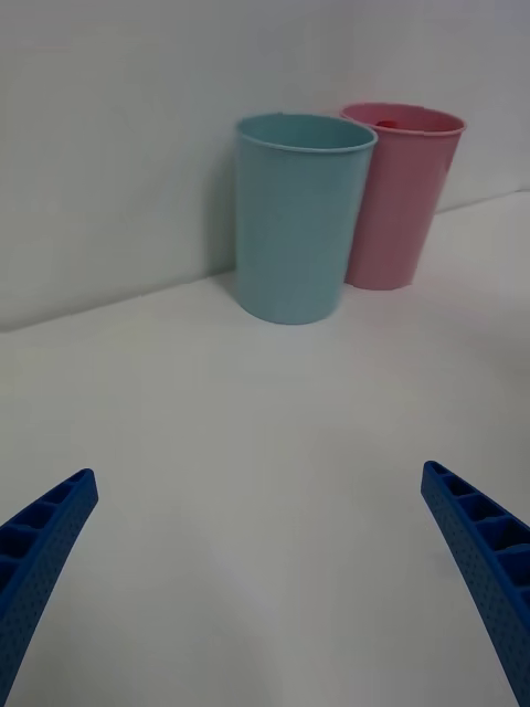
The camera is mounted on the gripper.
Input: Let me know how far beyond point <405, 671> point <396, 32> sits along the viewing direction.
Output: Approximately 32.5 cm.
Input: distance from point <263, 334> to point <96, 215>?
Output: Roughly 24.7 cm in a straight line.
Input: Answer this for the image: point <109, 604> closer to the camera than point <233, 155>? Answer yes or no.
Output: Yes
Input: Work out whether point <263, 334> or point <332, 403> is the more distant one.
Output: Farther: point <263, 334>
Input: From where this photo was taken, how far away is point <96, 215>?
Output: I'd estimate 52.0 cm.
